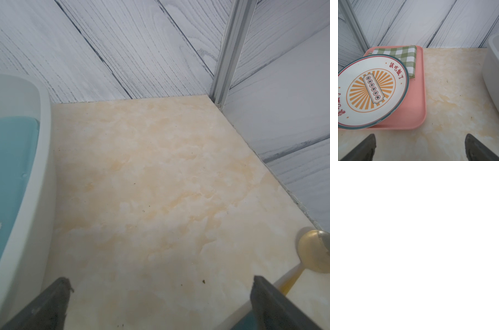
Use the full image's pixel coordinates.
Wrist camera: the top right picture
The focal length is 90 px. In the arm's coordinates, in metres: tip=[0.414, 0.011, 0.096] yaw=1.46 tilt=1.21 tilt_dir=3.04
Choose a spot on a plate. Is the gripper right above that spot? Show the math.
Plate: at (366, 90)
Going straight down, the gripper lands at: (417, 150)
Gap right in the picture ~ -0.131 m
Gap up in the picture ~ 0.117 m
Picture right, in the arm's axes = (cos(yaw), sin(yaw)) = (cos(1.46), sin(1.46)) = (0.111, 0.994)
Picture up, in the arm's axes = (-sin(yaw), cos(yaw)) = (-0.994, 0.111)
Move = gap right * picture right + gap up * picture up = -0.131 * (0.111, 0.994) + 0.117 * (-0.994, 0.111) = (-0.131, -0.117) m
Goal = tip + move = (0.414, 0.011) + (-0.131, -0.117) = (0.283, -0.106) m
Distance to move = sqrt((-0.131)**2 + (-0.117)**2) = 0.176 m
Lined up (within 0.02 m)? 0.176 >= 0.02, so no
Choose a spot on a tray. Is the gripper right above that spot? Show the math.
Tray: at (411, 111)
Going straight down, the gripper lands at: (417, 150)
Gap right in the picture ~ -0.015 m
Gap up in the picture ~ 0.069 m
Picture right, in the arm's axes = (cos(yaw), sin(yaw)) = (cos(1.46), sin(1.46)) = (0.111, 0.994)
Picture up, in the arm's axes = (-sin(yaw), cos(yaw)) = (-0.994, 0.111)
Move = gap right * picture right + gap up * picture up = -0.015 * (0.111, 0.994) + 0.069 * (-0.994, 0.111) = (-0.070, -0.007) m
Goal = tip + move = (0.414, 0.011) + (-0.070, -0.007) = (0.344, 0.004) m
Distance to move = sqrt((-0.070)**2 + (-0.007)**2) = 0.070 m
Lined up (within 0.02 m)? 0.070 >= 0.02, so no
